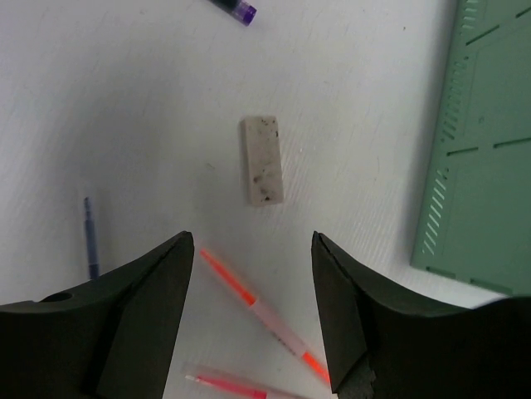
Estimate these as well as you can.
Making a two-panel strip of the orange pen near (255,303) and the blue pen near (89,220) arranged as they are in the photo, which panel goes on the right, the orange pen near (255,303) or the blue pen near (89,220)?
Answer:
the orange pen
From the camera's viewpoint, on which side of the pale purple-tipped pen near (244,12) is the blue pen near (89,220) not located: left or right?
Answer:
right
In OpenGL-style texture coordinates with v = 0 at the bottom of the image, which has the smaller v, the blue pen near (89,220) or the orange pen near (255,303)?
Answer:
the orange pen
